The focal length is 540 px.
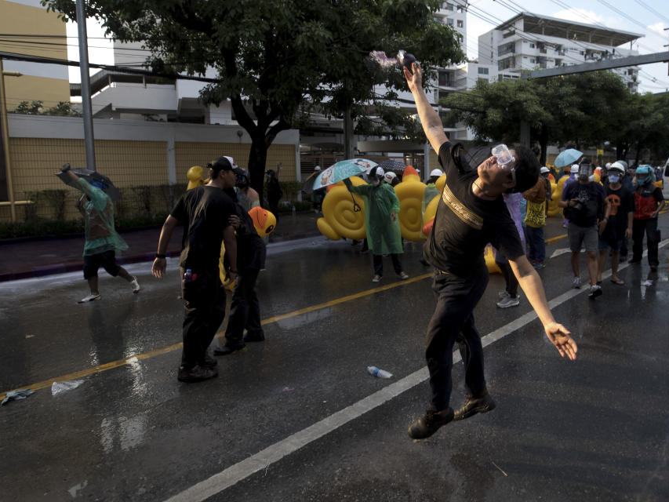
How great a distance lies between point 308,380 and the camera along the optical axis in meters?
4.33

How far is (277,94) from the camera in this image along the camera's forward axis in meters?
12.4

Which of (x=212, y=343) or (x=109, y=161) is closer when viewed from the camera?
(x=212, y=343)

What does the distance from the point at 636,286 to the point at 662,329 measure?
86.3 inches

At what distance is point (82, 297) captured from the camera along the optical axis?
7.81m

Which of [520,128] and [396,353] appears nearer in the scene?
[396,353]

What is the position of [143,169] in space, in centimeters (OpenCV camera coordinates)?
(-585, -252, 1676)

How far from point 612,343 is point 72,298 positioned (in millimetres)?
6949

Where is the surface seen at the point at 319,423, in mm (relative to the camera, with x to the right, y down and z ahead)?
(-98, 1138, 3585)

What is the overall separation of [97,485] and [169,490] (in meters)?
0.42

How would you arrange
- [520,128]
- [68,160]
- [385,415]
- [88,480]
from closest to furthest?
[88,480] < [385,415] < [68,160] < [520,128]

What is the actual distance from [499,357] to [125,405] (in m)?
3.07

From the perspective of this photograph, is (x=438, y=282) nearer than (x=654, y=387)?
Yes

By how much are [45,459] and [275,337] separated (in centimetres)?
255

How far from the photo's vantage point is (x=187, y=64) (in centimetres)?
1486

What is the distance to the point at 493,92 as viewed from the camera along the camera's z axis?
89.7ft

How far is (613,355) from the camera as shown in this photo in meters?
4.77

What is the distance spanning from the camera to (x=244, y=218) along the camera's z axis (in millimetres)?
5284

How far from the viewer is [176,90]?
2468cm

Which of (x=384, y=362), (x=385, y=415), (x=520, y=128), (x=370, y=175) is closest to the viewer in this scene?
(x=385, y=415)

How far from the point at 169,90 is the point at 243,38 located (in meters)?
16.4

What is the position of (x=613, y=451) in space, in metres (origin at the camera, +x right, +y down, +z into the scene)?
(1.64, 1.17, 3.14)

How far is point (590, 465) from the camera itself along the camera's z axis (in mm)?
3002
